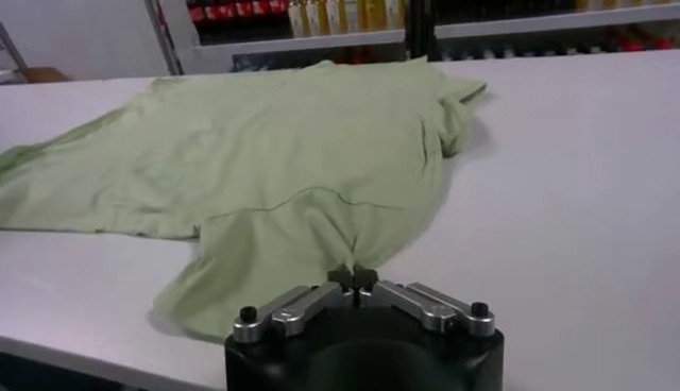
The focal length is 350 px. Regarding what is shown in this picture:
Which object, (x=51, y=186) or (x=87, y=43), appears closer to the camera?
(x=51, y=186)

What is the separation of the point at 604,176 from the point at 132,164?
0.512m

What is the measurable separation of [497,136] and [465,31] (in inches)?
37.93

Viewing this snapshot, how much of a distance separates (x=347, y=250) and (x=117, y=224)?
23.1cm

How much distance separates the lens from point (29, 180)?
0.430 meters

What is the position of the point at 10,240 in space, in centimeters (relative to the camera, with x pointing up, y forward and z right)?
(-4.0, 34.0, -32.4)

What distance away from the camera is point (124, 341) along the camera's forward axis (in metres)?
0.231

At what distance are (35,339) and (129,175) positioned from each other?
8.44 inches

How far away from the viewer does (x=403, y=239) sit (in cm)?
27.5

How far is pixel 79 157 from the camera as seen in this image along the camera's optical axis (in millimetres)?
470

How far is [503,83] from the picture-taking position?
1.652 feet

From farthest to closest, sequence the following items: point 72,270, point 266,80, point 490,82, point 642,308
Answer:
point 266,80 > point 490,82 > point 72,270 > point 642,308

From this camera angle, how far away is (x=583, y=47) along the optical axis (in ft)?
4.173

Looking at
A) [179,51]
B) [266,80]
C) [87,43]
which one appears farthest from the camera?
[87,43]

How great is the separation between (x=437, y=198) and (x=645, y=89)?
0.339m

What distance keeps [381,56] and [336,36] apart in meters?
0.274

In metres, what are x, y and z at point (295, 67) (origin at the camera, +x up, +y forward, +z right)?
(0.616, 1.636, -0.224)

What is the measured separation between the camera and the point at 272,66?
1630mm

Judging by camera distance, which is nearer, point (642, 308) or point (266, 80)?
point (642, 308)

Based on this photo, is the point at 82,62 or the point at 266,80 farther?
the point at 82,62

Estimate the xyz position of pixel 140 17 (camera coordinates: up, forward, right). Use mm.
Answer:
(1129, 2162, -1259)

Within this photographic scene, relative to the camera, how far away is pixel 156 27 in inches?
84.80

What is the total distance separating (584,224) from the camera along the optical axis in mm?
266
